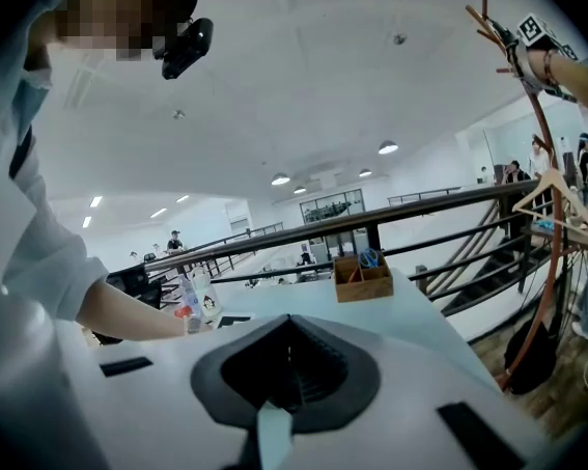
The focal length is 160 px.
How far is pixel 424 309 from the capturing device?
355 mm

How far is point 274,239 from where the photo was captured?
0.883 meters

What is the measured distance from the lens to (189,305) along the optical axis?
669 mm

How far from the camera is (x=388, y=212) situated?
73.0cm

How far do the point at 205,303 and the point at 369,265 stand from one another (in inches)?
28.03

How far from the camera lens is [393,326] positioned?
34.7 cm

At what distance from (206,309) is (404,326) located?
76.5 centimetres

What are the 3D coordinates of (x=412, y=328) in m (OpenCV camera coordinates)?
(0.305, 0.240, 0.312)

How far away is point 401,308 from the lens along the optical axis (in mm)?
399

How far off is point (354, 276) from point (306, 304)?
217mm

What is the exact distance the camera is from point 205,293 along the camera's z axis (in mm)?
613

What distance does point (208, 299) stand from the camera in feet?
2.041

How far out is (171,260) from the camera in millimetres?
1119

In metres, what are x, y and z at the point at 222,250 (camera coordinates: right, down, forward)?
(-0.481, 0.105, 0.994)

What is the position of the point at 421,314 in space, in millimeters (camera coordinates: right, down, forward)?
(361, 225, 342)
